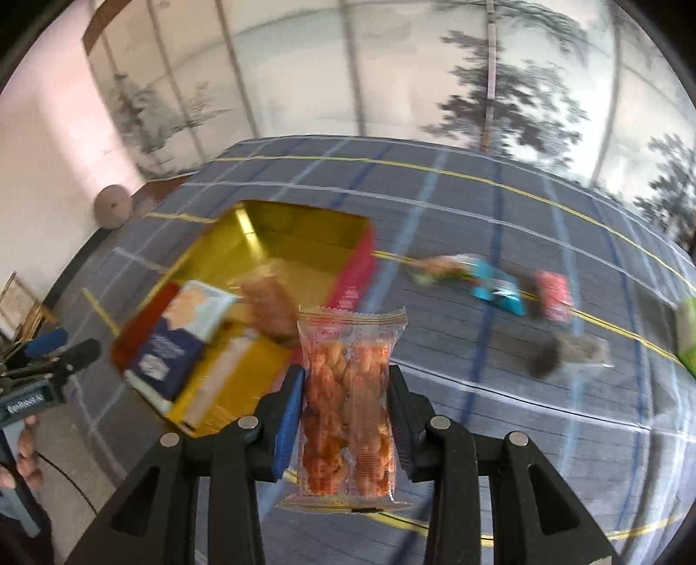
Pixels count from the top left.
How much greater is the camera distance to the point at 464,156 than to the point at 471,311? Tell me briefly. 18.7 cm farther.
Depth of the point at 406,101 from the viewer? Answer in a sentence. It's roughly 73.6 cm from the lens.
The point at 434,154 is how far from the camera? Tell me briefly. About 41.1 cm.
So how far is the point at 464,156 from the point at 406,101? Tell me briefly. Roughly 55.5 cm in a straight line.
